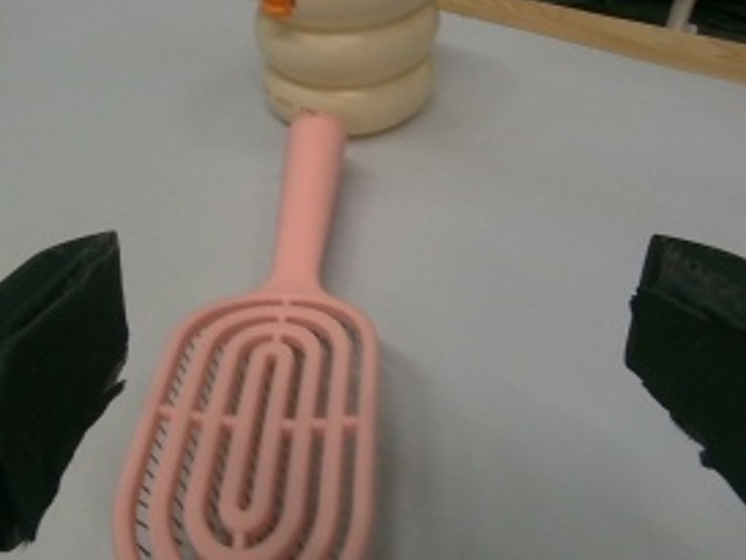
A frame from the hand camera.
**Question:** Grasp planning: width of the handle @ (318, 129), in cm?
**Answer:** About 2.3 cm across.

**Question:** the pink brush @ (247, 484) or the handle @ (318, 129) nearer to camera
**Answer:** The nearer one is the pink brush.

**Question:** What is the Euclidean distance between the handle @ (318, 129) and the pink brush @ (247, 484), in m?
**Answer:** Best guess: 0.169 m.

